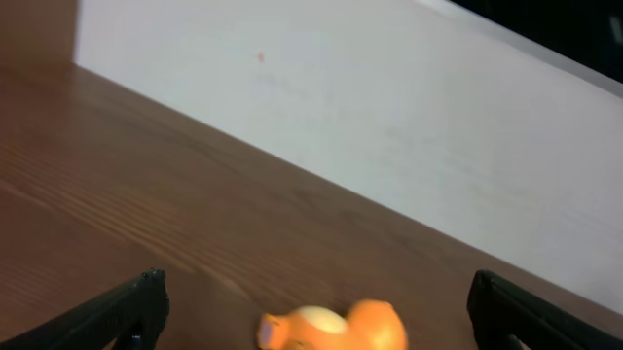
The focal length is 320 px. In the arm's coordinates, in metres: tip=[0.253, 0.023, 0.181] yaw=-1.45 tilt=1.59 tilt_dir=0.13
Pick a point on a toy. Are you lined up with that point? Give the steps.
Toy: at (312, 330)
Going straight down, the gripper lands: below the image
Error right in the image ≈ 0.055 m
Error up in the image ≈ 0.096 m
Image right, in the arm's axes = (cos(yaw), sin(yaw)) = (cos(-1.45), sin(-1.45)) = (0.121, -0.993)
Image up, in the arm's axes = (-sin(yaw), cos(yaw)) = (0.993, 0.121)
Move = error right × image right + error up × image up = 0.055 × (0.121, -0.993) + 0.096 × (0.993, 0.121) = (0.102, -0.043) m
New position = tip + move = (0.253, 0.023) + (0.102, -0.043) = (0.355, -0.020) m
Length of the move = √(0.102² + (-0.043)²) = 0.111 m
Lined up (within 0.02 m)? 0.111 ≥ 0.02, so no
